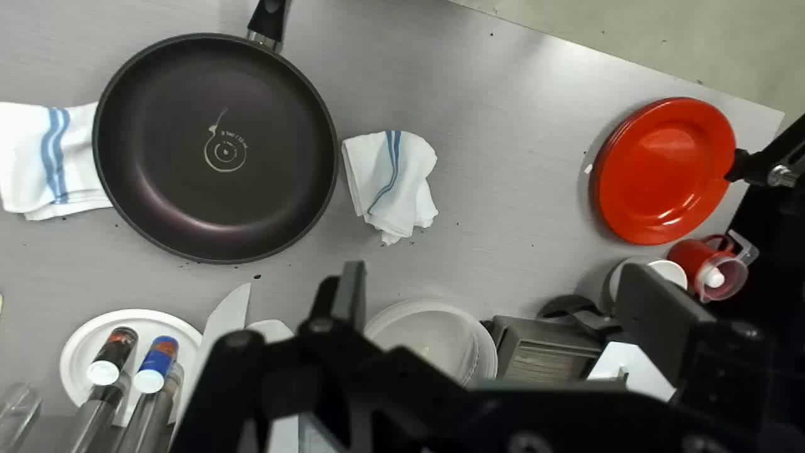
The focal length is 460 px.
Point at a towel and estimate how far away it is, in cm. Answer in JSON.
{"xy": [393, 178], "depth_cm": 69.9}
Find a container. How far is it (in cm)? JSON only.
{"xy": [468, 331], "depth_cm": 79.9}
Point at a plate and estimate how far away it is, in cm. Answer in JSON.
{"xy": [77, 350], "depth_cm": 71.8}
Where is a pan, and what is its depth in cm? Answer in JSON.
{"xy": [219, 157], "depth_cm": 66.4}
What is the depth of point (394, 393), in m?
0.09
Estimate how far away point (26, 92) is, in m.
0.60
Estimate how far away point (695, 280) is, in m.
0.81
